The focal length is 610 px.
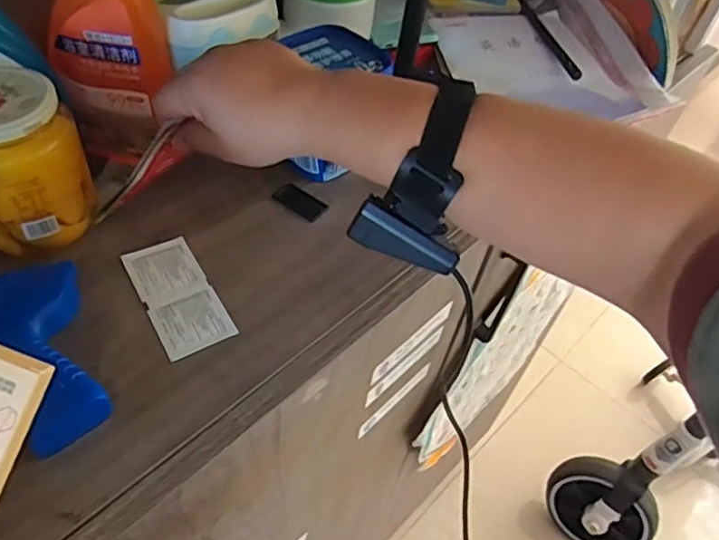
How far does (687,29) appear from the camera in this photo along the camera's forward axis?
70.9 centimetres

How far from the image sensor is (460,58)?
633 mm

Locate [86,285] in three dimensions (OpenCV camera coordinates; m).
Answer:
(-0.193, 0.011, 0.424)

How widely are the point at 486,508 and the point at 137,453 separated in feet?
4.736

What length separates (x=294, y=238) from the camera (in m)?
0.476

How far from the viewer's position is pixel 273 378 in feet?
1.300

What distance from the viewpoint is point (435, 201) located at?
34.9 cm

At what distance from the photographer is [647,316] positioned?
1.099 ft

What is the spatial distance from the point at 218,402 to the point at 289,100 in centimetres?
19.1

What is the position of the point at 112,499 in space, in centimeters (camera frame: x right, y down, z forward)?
(-13.7, 12.7, 33.7)

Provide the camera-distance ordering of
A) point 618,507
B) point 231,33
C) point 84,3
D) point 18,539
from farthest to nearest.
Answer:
point 618,507 > point 231,33 > point 84,3 > point 18,539

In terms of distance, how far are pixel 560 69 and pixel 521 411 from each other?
1.234 metres

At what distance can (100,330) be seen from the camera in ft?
1.326

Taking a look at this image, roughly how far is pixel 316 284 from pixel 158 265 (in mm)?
117

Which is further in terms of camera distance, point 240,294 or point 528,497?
point 528,497

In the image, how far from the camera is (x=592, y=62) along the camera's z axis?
0.652 metres

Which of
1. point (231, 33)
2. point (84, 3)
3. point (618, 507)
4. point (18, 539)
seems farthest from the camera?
point (618, 507)

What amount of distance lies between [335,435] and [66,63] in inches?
14.40

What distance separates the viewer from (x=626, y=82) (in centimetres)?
64.5

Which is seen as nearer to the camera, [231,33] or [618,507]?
[231,33]

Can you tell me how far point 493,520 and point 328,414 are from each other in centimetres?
131.3

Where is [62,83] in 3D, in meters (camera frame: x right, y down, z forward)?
(-0.233, -0.145, 0.465)

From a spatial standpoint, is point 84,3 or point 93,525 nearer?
point 93,525
